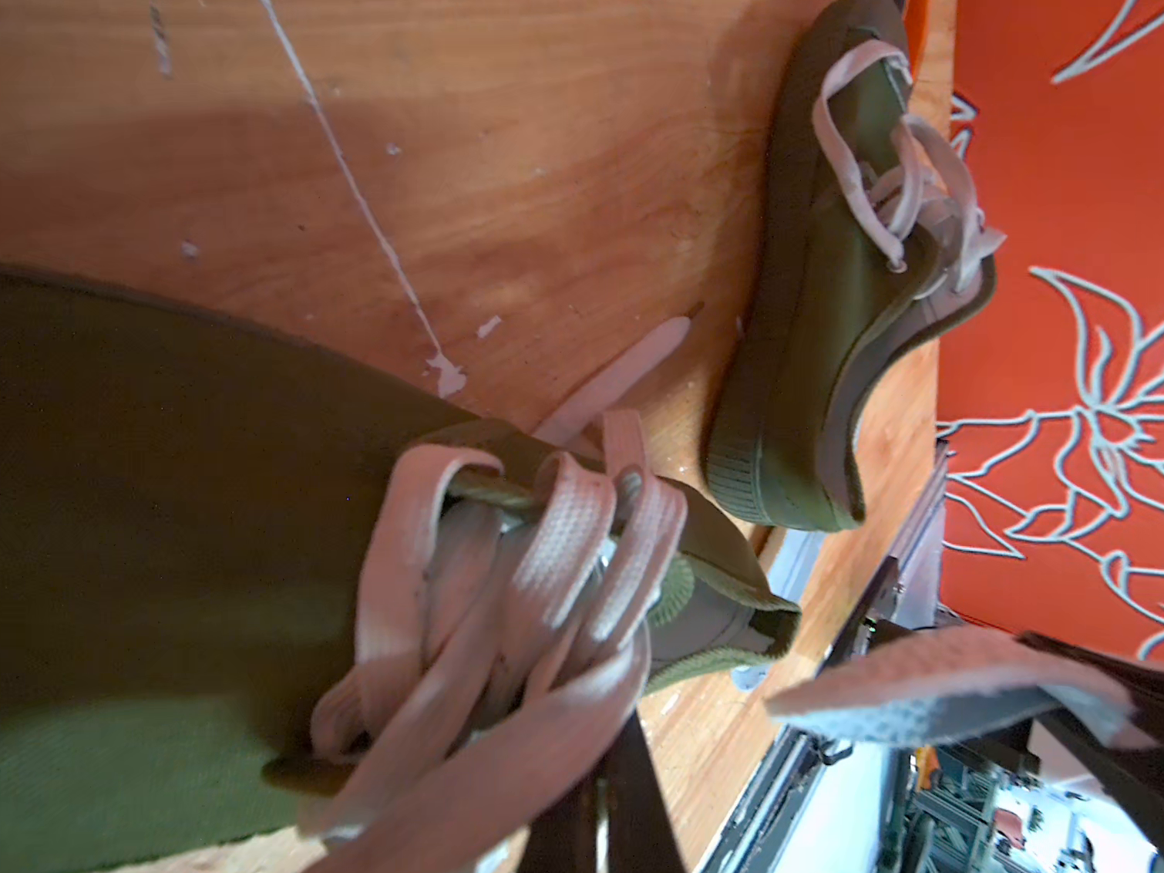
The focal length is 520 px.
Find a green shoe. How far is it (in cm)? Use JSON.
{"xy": [878, 250], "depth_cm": 23.6}
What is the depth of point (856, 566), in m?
0.473
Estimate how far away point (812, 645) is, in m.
0.422
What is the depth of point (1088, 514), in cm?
60.2
